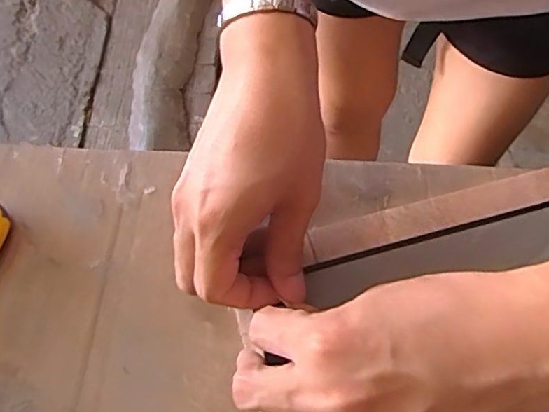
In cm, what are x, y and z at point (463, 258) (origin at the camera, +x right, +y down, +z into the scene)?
(11.0, 3.0, 32.7)

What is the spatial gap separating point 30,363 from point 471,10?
0.43 metres

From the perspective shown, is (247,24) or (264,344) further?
(247,24)

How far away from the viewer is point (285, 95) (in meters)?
0.27

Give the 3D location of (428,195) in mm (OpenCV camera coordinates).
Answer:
(96, -7, 349)

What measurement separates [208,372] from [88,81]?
48.70 inches

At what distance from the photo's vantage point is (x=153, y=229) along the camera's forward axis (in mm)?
348

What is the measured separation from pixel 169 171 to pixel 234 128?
10.6cm

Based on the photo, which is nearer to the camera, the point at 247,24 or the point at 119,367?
the point at 247,24

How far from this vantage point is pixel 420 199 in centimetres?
34.9

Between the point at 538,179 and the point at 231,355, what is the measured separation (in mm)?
214

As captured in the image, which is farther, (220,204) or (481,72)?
(481,72)

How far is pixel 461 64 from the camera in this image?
22.01 inches

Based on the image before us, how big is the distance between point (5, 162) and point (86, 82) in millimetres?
1104

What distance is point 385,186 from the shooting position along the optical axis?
35.5cm

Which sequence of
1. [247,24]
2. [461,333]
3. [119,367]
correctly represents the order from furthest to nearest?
[119,367] → [247,24] → [461,333]

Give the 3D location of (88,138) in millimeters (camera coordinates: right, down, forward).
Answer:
(-433, -158, 1315)

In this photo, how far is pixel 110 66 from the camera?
1418 millimetres

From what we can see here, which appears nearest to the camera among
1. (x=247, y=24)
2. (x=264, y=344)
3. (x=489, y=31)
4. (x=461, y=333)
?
(x=461, y=333)

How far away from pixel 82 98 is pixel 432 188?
3.940 ft

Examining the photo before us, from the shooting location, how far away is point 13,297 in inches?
12.90

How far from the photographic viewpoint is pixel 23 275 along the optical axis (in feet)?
1.09

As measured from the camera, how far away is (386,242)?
1.096ft
